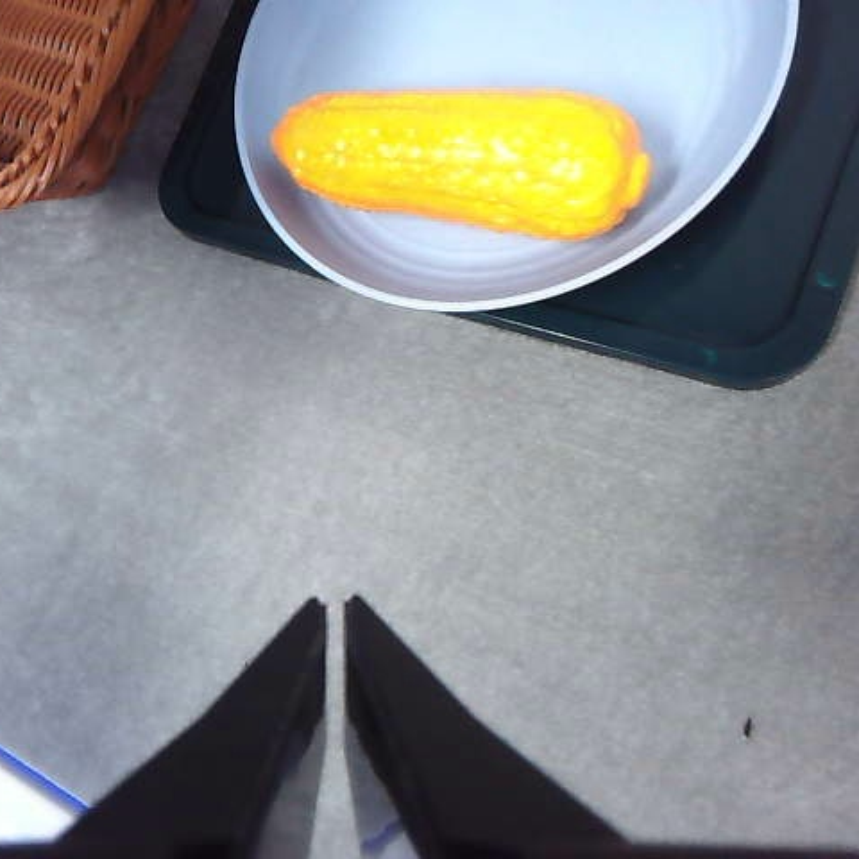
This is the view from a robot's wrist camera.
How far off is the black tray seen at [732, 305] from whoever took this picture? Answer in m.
0.270 metres.
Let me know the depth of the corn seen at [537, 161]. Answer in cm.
25.8 centimetres.
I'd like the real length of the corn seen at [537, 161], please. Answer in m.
0.133 metres.
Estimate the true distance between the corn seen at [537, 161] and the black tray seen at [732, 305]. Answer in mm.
82 millimetres.
